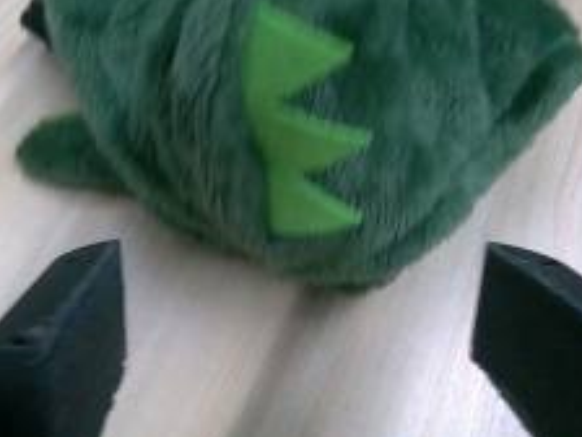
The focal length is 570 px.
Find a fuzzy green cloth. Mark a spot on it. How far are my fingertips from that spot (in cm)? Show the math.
Where the fingertips would meet: at (300, 282), depth ≈ 11.4 cm
Fuzzy green cloth: at (323, 76), depth ≈ 12.3 cm
Ahead = object depth - fingertip depth = 12.3 - 11.4 = 0.9 cm
Right of the fingertips ≈ 0.6 cm
Down from the fingertips ≈ -4.4 cm
Distance = √(ahead² + right² + down²) = √(0.9² + 0.6² + (-4.4)²) = 4.5 cm
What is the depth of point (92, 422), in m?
0.08
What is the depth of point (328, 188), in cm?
13.0
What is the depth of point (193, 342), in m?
0.16
